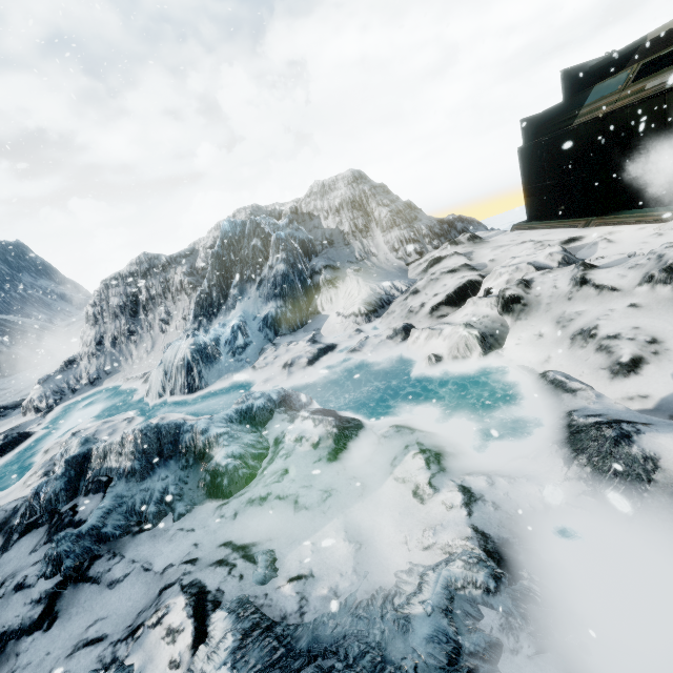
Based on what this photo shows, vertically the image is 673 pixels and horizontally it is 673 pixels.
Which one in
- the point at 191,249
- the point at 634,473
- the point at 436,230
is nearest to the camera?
the point at 634,473

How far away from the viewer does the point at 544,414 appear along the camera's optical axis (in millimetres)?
5012

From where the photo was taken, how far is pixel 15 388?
22.0 metres

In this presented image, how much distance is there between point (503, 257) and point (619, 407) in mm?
7049

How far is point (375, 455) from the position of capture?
522 centimetres

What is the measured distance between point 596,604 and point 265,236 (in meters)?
16.3

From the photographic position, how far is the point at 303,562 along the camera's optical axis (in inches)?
151

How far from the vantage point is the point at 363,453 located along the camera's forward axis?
5.42 meters

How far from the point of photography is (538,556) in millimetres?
3285

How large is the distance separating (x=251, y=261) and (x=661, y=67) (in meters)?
17.4

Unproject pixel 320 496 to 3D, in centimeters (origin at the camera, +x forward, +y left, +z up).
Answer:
(465, 23, -222)

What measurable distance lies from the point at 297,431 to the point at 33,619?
155 inches

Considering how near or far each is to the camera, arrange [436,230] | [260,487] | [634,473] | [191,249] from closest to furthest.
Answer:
[634,473]
[260,487]
[436,230]
[191,249]

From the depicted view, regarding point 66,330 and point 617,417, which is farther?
point 66,330

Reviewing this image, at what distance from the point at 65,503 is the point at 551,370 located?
856 centimetres

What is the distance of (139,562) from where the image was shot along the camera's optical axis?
14.9 ft

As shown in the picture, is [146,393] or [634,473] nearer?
[634,473]

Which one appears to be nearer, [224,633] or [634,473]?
[224,633]

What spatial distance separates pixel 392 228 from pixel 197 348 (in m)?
10.1

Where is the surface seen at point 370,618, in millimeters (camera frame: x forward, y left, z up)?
(3055, -310, -2563)

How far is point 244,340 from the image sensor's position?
12.2 metres

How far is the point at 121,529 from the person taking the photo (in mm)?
5016

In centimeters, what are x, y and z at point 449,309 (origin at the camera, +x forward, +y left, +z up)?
(902, -303, 72)
